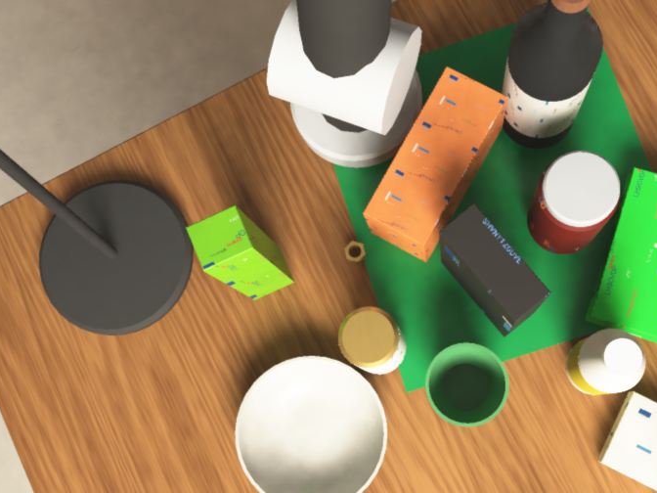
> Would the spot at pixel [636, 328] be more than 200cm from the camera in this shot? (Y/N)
N
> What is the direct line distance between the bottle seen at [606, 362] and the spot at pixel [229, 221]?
roughly 32.6cm
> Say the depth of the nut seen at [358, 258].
Looks like 96.0cm.
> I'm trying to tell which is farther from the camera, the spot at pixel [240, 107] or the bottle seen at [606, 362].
Looks like the spot at pixel [240, 107].
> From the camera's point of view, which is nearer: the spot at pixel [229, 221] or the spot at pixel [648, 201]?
The spot at pixel [229, 221] is nearer the lens.
